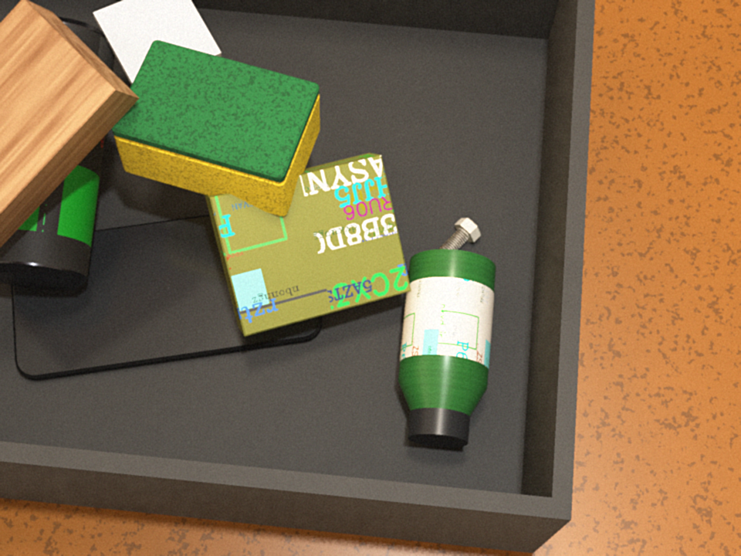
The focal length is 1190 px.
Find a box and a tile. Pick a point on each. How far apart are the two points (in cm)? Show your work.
Box: at (312, 246), depth ≈ 59.0 cm
Tile: at (149, 25), depth ≈ 62.2 cm
Difference across the image ≈ 14.5 cm
Depth difference = 62.2 - 59.0 = 3.2 cm
Distance = sqrt(difference across the image^2 + depth difference^2) = sqrt(14.5^2 + 3.2^2) = 14.8 cm
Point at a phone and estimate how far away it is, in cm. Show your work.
Position in the image: (139, 306)
Opposite edges: (151, 222), (171, 361)
Span in pixels = sqrt((171 - 151)^2 + (361 - 222)^2) = 140 px
Real span ≈ 7.8 cm
Distance from the camera = focal length * real span / span in pixels = 1190 * 7.8 / 140 = 66.3 cm
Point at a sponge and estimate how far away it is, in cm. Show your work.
Position in the image: (219, 127)
Opposite edges: (135, 102), (310, 153)
Span in pixels = sqrt((310 - 135)^2 + (153 - 102)^2) = 182 px
Real span ≈ 8.7 cm
Distance from the camera = focal length * real span / span in pixels = 1190 * 8.7 / 182 = 56.9 cm
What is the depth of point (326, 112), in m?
0.675
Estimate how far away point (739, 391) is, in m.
0.625
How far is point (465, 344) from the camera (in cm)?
58.5
